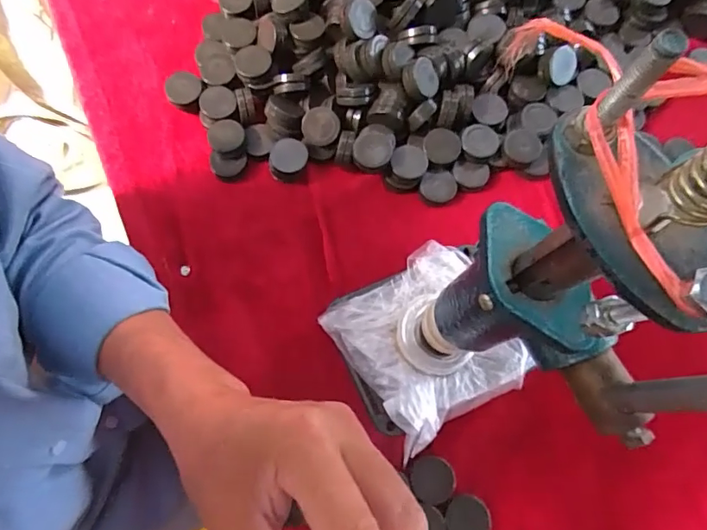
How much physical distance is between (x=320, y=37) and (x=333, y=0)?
3.4cm

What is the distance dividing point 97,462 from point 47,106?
0.89 meters

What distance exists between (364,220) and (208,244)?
5.55 inches

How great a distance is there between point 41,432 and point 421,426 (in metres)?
0.26

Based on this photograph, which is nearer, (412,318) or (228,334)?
(412,318)

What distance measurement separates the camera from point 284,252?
422 millimetres

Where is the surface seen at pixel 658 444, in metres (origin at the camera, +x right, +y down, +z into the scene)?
(0.237, 0.141, 0.407)

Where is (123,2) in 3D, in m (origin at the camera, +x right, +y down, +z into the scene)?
(-0.230, -0.264, 0.476)

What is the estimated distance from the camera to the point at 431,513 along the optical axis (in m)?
0.37

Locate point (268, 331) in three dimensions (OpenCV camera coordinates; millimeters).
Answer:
(-74, 57, 416)

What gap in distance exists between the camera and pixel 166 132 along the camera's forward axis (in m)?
0.45

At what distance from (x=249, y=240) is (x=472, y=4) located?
12.15 inches

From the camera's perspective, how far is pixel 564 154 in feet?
0.53

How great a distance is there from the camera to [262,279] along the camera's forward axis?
0.42 meters

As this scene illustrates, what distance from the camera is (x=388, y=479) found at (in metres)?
0.20

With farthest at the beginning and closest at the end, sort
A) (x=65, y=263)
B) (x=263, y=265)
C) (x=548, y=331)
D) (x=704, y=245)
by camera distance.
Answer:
(x=263, y=265), (x=65, y=263), (x=548, y=331), (x=704, y=245)

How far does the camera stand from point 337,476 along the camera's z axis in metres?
0.19

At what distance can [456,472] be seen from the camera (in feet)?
1.27

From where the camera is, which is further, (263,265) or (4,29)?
(4,29)

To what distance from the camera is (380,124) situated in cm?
43.9

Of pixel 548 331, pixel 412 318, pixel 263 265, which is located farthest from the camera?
pixel 263 265

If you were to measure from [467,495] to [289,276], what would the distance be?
0.22 m

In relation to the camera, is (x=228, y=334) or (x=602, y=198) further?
(x=228, y=334)
